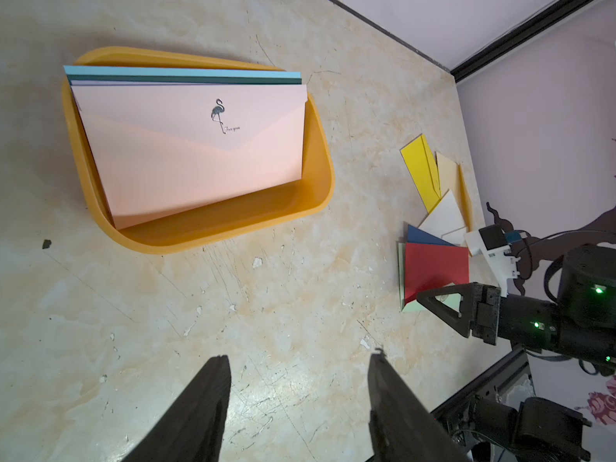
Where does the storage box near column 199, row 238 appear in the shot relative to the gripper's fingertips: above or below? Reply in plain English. In the shot, the storage box near column 199, row 238 is above the gripper's fingertips.
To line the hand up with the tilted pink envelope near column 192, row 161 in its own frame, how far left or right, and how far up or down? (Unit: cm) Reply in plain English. The alignment correction needed for the tilted pink envelope near column 192, row 161 in the gripper's own frame is 9.7 centimetres left and 2.5 centimetres up.
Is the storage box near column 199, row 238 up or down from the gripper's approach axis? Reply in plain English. In the gripper's frame, the vertical direction toward the storage box near column 199, row 238 is down.
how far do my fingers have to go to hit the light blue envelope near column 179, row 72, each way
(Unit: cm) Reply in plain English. Roughly 9.8 centimetres left, 9.5 centimetres up and 19.5 centimetres forward.
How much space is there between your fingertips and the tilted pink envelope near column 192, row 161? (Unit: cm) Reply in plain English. 21.3 centimetres.
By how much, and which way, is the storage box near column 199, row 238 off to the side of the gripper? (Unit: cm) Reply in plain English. My estimate is 7.9 centimetres left.
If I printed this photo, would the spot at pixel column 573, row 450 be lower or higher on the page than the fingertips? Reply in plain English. In the photo, the spot at pixel column 573, row 450 appears lower than the fingertips.
